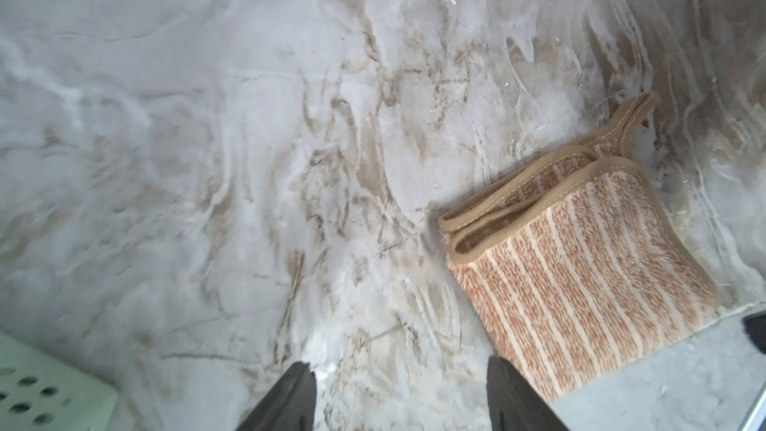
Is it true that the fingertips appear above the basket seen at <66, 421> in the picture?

yes

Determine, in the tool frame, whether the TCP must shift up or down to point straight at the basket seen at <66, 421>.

down

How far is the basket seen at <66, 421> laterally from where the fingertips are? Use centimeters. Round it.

21 to the left

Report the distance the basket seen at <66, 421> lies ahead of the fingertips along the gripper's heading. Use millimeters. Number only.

43

